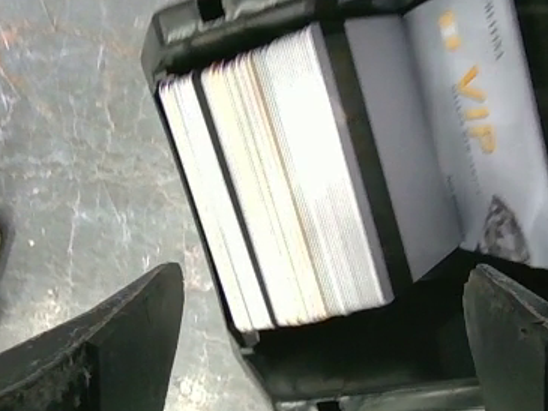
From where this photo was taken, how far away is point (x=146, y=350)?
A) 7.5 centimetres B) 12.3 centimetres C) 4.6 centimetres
B
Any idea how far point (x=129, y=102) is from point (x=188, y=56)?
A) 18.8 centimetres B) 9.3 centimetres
B
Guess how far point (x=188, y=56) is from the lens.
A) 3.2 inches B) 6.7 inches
B
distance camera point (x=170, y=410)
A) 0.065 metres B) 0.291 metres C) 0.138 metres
B
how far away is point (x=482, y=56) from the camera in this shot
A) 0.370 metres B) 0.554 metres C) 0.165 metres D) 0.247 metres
C
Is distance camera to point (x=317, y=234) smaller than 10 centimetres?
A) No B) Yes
A
